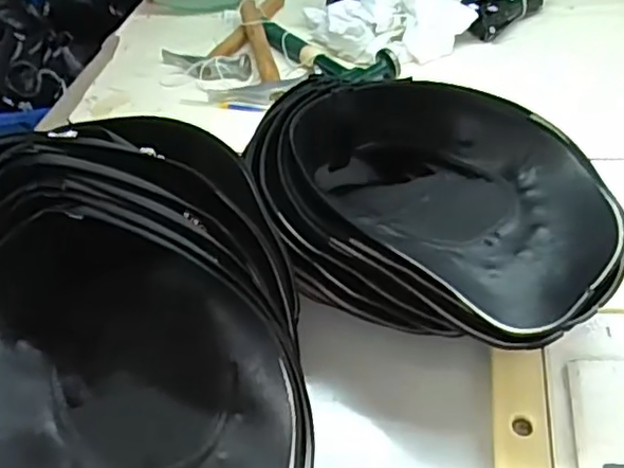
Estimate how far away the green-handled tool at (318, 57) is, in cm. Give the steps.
Edge pixels: (268, 41), (400, 72)
Real span across the view ≈ 17.8 cm
Apparent span = √((400 - 268)² + (72 - 41)²) = 136 px
Focal length ≈ 660 px
Depth = focal length · real span / apparent span = 660 · 17.8 / 136 = 86.4 cm
